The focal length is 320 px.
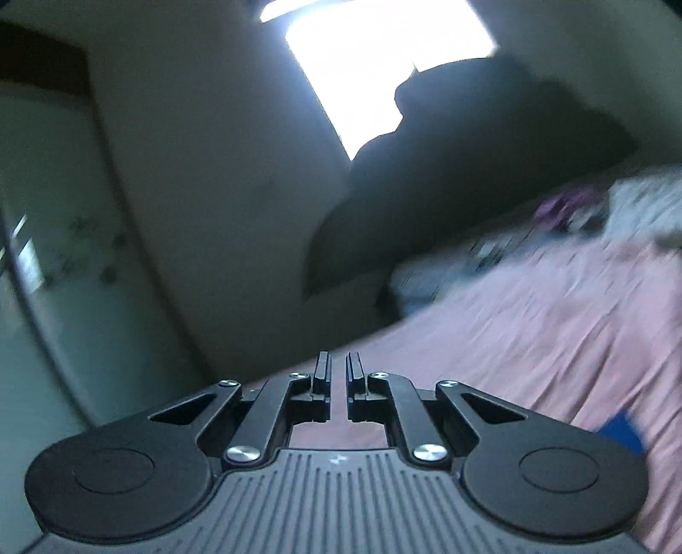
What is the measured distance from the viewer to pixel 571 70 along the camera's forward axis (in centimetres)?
107.1

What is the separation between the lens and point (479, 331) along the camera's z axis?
478 mm

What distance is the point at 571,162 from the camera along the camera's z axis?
3.818 feet

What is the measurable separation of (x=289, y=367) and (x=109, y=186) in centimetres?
140.2

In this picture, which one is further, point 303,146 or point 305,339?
point 305,339

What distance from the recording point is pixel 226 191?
1.387 meters

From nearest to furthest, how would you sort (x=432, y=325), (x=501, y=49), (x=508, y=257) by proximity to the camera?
(x=432, y=325) < (x=508, y=257) < (x=501, y=49)

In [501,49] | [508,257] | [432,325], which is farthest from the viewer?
[501,49]

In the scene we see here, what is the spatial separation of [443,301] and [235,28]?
1684 mm

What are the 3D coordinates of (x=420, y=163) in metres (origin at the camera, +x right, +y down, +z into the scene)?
(0.350, -0.523, 1.260)

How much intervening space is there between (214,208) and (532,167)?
1518 mm

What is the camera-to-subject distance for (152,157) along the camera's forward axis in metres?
1.362

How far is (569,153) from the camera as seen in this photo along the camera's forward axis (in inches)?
45.48

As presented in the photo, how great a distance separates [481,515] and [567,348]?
38.9cm

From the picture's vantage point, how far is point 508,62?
1.088 metres

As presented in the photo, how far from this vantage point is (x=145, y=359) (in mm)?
1222

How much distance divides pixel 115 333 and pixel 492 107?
195.1 centimetres

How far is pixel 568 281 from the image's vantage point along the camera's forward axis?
44.8cm

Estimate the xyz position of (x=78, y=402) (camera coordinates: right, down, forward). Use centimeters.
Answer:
(-91.6, 41.1, 77.3)

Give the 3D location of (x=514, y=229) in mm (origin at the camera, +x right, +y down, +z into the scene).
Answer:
(605, -193, 966)

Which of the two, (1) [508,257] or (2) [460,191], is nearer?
(1) [508,257]

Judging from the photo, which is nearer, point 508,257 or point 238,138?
point 508,257

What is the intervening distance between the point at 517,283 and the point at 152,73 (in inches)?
77.78
